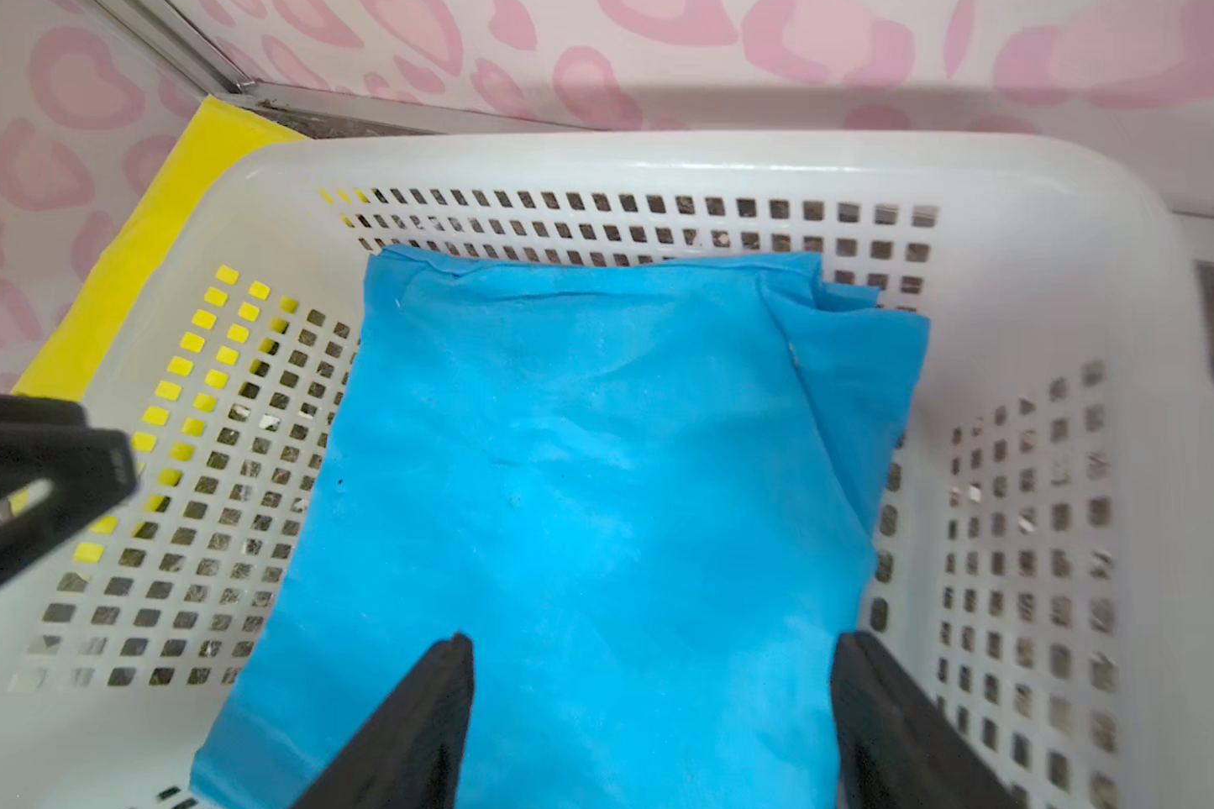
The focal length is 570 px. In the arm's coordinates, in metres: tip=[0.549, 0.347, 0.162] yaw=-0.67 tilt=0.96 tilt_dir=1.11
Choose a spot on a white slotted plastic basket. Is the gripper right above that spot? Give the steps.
White slotted plastic basket: at (1064, 598)
Spot straight below the gripper: (728, 666)
Offset right in the image: about 0.087 m
Offset up in the image: about 0.014 m
Image right, in the arm's axes = (cos(yaw), sin(yaw)) = (cos(-0.67), sin(-0.67)) = (0.784, -0.621)
Image up, in the arm's axes = (-sin(yaw), cos(yaw)) = (0.621, 0.784)
Move = offset right * image right + offset up * image up = 0.087 * (0.784, -0.621) + 0.014 * (0.621, 0.784) = (0.077, -0.043) m
Goal = tip + move = (0.549, 0.347) + (0.077, -0.043) = (0.626, 0.304) m
Length of the move = sqrt(0.077^2 + (-0.043)^2) = 0.088 m
Lined up (within 0.02 m)? 0.088 >= 0.02, so no
